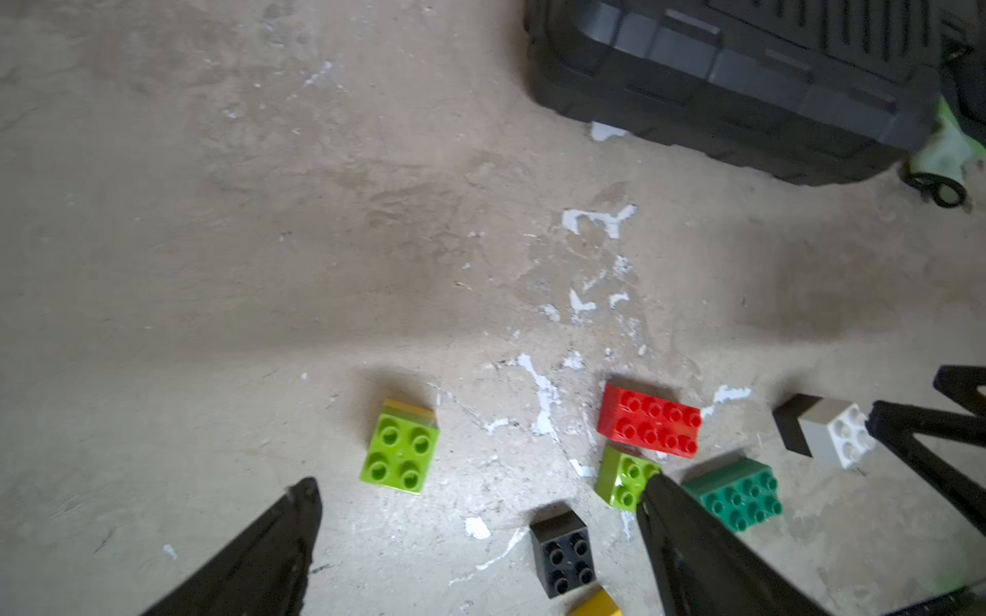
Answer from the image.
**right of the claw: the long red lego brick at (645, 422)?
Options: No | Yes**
Yes

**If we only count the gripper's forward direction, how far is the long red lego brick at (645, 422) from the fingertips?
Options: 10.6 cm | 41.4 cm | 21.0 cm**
10.6 cm

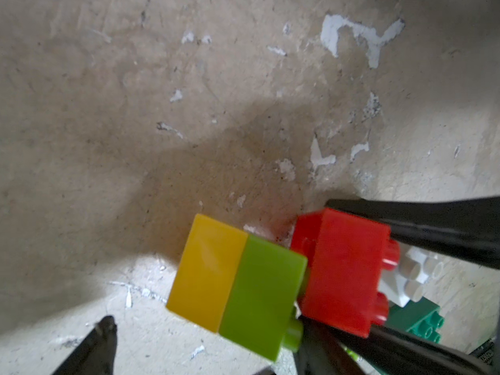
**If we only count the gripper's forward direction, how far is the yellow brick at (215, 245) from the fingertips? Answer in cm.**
0.7 cm

